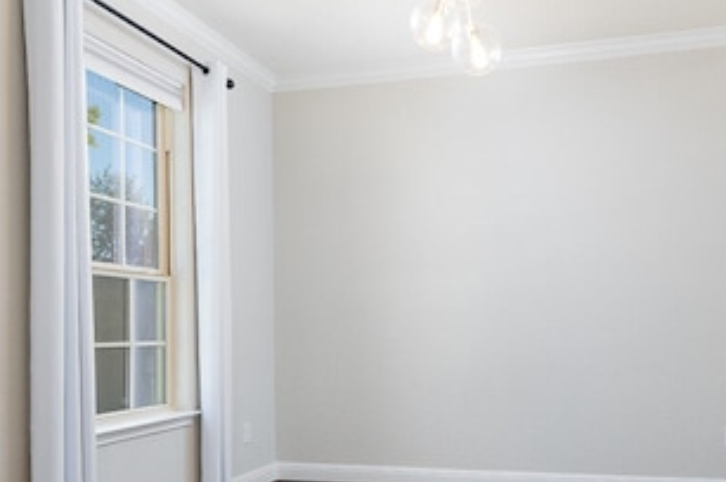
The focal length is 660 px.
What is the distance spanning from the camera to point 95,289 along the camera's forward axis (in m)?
3.45

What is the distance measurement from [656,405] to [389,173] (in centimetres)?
222

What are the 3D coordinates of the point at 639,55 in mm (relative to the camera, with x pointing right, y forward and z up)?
(1647, 3843, 1084)

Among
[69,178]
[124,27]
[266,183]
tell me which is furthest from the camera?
[266,183]

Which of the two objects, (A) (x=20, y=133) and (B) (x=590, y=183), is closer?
(A) (x=20, y=133)

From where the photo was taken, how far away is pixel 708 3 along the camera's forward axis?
338 cm

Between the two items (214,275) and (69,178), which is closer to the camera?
(69,178)

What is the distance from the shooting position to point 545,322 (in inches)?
152

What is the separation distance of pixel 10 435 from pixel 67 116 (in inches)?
50.1

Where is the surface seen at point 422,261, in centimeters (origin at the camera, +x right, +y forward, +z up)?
(40, 423, -14)

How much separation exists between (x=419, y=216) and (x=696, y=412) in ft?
6.81

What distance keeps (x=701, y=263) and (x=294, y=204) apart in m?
2.63

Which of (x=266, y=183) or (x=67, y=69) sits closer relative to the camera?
(x=67, y=69)

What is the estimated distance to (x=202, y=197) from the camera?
155 inches

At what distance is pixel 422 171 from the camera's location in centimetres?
430

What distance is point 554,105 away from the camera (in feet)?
13.2

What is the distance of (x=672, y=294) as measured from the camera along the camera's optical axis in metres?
3.59

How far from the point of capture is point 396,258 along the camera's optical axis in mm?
4302

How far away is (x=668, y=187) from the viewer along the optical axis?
369 cm

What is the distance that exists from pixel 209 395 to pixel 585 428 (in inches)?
86.1

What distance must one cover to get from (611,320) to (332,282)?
5.99ft

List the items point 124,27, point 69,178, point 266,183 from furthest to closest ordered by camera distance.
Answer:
point 266,183, point 124,27, point 69,178

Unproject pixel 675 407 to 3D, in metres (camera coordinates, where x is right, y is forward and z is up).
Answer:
(1.82, 3.51, -0.97)
